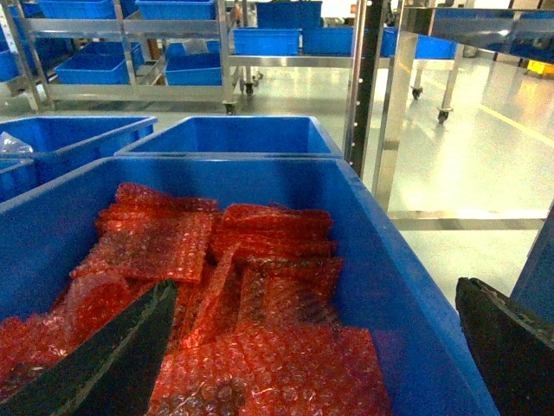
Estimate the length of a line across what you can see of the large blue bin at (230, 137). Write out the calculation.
True size ≈ 34.9 cm
Edge pixels: (146, 137), (331, 137)
Apparent size = 331 - 146 = 185 px
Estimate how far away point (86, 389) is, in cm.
6.1
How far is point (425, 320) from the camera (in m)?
0.180
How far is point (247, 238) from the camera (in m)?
0.410
